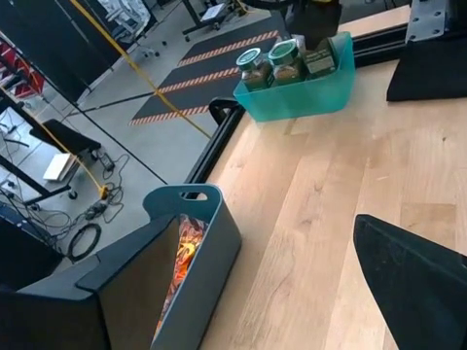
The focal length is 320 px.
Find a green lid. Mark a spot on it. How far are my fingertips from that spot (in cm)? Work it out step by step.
Where the fingertips would meet: at (265, 233), depth ≈ 11.0 cm
Green lid: at (245, 62), depth ≈ 50.6 cm
Ahead = object depth − fingertip depth = 50.6 − 11.0 = 39.6 cm
Right of the fingertips ≈ 0.6 cm
Down from the fingertips ≈ -20.4 cm
Total distance = √(ahead² + right² + down²) = √(39.6² + 0.6² + (-20.4)²) = 44.5 cm
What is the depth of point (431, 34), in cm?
47.0
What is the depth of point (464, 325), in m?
0.06
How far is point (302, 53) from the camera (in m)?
0.47
